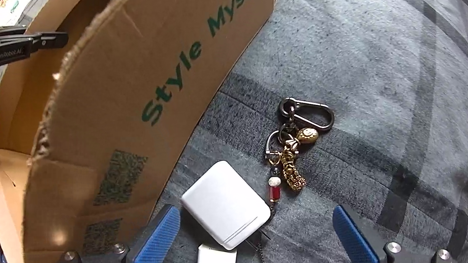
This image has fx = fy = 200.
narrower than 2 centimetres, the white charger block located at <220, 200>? No
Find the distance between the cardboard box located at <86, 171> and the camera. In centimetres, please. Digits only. 6.2
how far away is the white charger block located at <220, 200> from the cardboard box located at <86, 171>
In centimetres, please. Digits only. 8.3
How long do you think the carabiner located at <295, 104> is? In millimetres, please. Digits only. 45
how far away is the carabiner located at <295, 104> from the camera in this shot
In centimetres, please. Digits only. 15.2
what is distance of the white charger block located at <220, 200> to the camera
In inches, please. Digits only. 4.9
